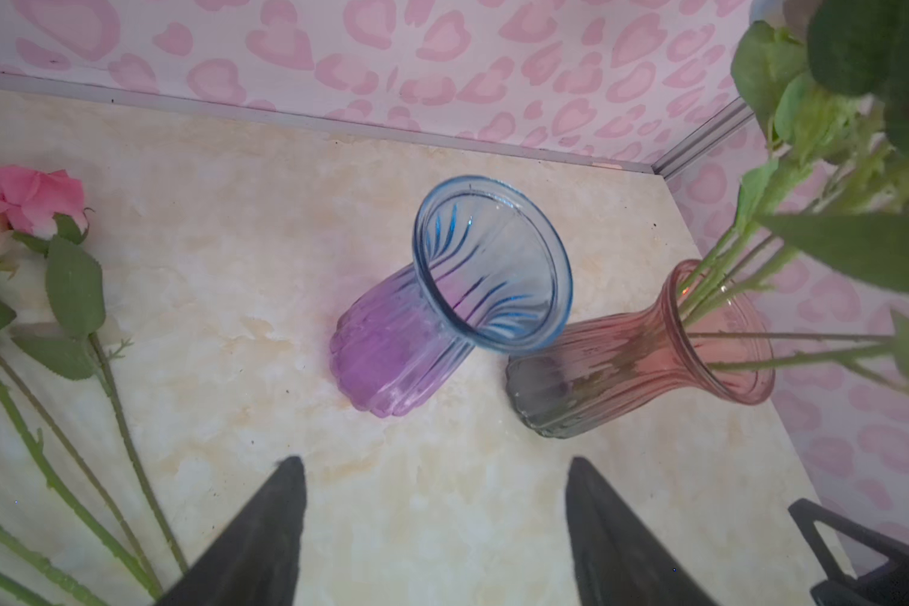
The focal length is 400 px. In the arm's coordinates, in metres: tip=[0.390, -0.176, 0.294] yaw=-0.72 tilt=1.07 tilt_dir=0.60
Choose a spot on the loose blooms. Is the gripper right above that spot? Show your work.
Loose blooms: at (36, 199)
Where the gripper would land: (283, 501)
Gap right in the image: about -0.212 m
Gap up in the image: about 0.176 m
Image right, in the arm's axes = (cos(yaw), sin(yaw)) = (cos(-0.72), sin(-0.72)) = (0.752, -0.659)
Image up, in the arm's axes = (-sin(yaw), cos(yaw)) = (0.659, 0.752)
Move = gap right * image right + gap up * image up = -0.212 * (0.752, -0.659) + 0.176 * (0.659, 0.752) = (-0.043, 0.272) m
Target = tip + move = (0.390, -0.176) + (-0.043, 0.272) = (0.347, 0.096) m
Distance to move = sqrt((-0.043)^2 + 0.272^2) = 0.275 m
Lined up (within 0.02 m)? 0.275 >= 0.02, so no
